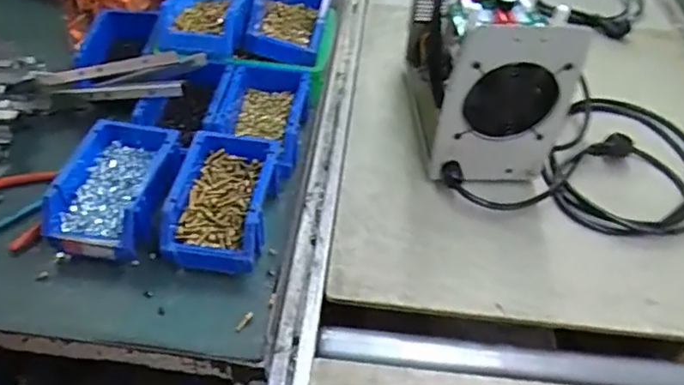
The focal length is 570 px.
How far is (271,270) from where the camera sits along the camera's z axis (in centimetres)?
64.2

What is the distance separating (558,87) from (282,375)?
44.3 centimetres

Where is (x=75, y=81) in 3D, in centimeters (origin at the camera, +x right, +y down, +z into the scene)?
(-35.6, -14.9, 77.1)

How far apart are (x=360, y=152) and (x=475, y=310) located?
284mm

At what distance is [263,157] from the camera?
2.276ft

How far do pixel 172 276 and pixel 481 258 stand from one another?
14.15 inches

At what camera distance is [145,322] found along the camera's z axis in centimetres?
58.7

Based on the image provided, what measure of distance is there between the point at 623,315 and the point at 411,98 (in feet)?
1.414

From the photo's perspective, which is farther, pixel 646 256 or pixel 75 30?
pixel 75 30

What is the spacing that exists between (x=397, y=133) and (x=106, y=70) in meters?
0.404

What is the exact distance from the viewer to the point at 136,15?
856 mm

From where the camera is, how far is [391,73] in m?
0.954

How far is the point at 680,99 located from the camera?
3.099ft

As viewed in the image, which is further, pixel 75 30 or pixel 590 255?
pixel 75 30

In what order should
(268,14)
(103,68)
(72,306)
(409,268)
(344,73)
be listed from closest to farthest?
(72,306)
(409,268)
(103,68)
(268,14)
(344,73)

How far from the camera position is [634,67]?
3.286 ft

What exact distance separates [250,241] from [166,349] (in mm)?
133

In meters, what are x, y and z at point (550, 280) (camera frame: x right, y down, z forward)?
(0.245, 0.104, 0.672)

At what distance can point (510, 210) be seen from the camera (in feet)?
2.413

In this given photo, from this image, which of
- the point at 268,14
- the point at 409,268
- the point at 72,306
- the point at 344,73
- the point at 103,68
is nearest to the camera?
the point at 72,306

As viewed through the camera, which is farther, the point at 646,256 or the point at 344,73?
the point at 344,73

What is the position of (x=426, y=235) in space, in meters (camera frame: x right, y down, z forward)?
(0.107, 0.054, 0.720)

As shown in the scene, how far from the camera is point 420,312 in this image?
2.104 feet
